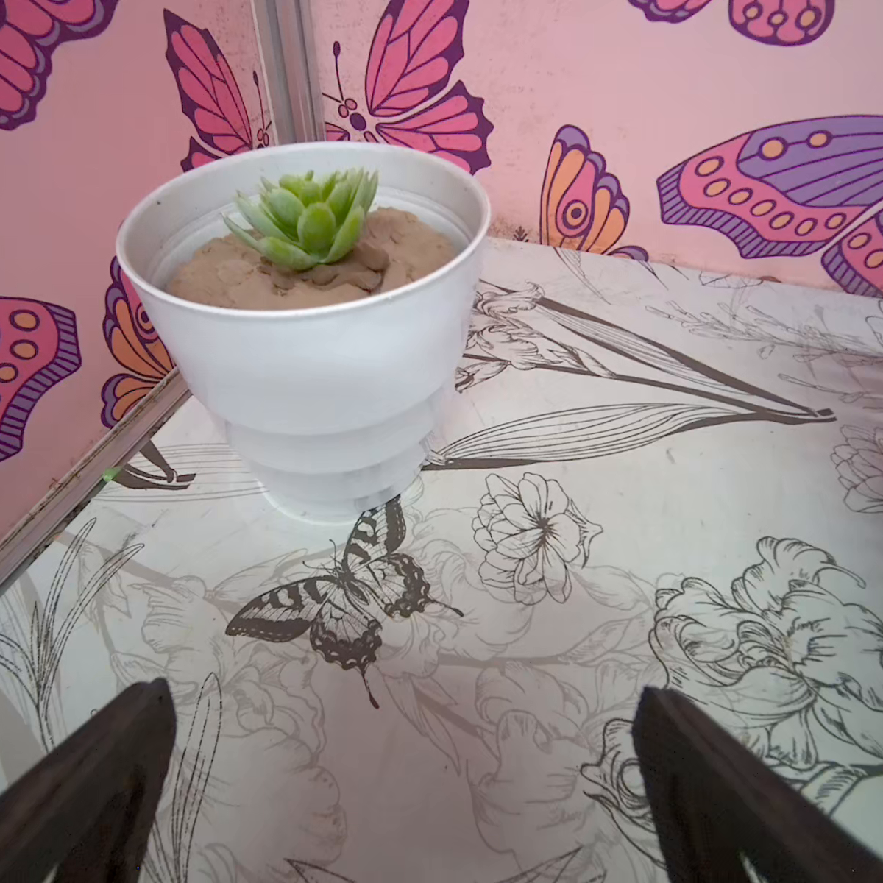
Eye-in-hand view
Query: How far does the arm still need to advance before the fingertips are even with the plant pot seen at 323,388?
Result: around 81 mm
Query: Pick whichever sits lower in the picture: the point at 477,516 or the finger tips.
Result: the finger tips
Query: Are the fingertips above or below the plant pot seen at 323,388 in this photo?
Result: below
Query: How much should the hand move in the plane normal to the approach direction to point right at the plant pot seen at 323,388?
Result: 26 mm to the left and 30 mm up
